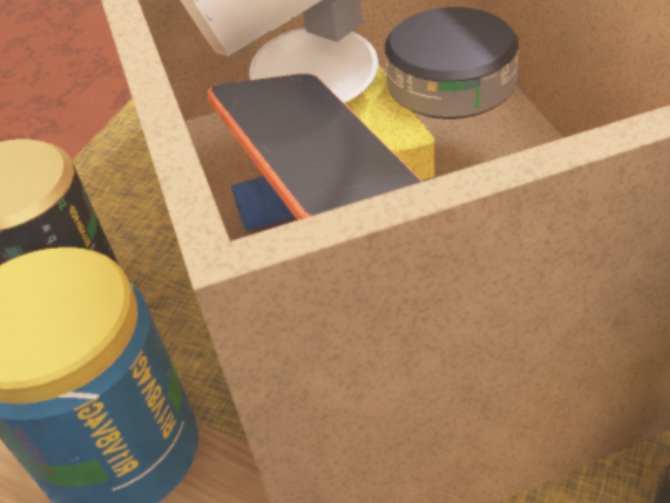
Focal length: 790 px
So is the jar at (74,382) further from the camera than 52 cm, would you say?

No.

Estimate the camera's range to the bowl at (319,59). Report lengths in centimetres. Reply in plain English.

The bowl at (319,59) has a depth from the camera of 53.8 cm.

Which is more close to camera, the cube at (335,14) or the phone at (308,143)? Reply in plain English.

Of the phone at (308,143) and the cube at (335,14), the one nearer the lens is the phone.

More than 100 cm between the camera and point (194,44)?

No.

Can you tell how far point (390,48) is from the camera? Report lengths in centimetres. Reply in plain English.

Seen from the camera, point (390,48) lies at a depth of 49.4 cm.

